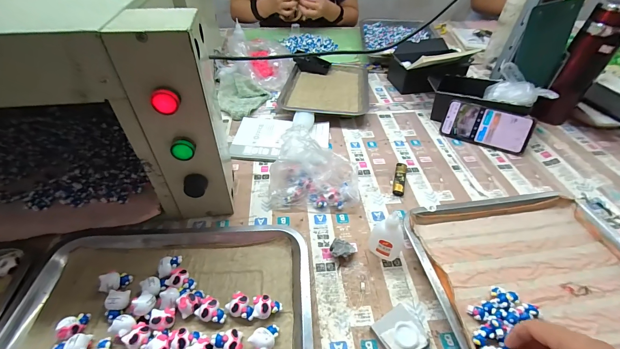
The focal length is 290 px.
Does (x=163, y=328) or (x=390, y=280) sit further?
(x=390, y=280)

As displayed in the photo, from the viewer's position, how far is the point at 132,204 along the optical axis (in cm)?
46.4

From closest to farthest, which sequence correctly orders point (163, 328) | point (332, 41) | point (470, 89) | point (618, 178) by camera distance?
point (163, 328) → point (618, 178) → point (470, 89) → point (332, 41)

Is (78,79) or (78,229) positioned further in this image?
(78,229)

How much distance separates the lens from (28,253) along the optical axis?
403 millimetres

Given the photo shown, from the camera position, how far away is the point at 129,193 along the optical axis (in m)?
0.48

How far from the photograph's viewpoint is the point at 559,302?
1.234 feet

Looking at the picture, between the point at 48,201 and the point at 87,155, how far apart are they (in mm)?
99

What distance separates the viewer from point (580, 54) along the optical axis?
21.71 inches

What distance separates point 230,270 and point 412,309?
244 millimetres

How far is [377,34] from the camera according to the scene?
995 mm

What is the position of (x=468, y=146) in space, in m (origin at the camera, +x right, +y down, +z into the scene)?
(0.334, -0.059, 0.613)

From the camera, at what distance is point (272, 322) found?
0.35 metres

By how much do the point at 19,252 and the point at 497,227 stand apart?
700mm

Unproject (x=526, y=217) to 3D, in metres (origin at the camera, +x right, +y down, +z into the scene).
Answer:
(0.350, 0.069, 0.470)

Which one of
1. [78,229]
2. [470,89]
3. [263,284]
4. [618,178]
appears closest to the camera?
[263,284]

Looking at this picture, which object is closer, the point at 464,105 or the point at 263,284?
the point at 263,284

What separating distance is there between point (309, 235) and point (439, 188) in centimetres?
25.7

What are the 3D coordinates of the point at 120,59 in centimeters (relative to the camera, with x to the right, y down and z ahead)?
(-19.3, -11.7, 29.6)

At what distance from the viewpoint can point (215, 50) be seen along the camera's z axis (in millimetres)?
798

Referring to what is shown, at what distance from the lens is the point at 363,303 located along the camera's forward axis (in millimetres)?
372

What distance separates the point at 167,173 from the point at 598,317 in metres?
0.59

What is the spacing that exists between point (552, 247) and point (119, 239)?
0.66m
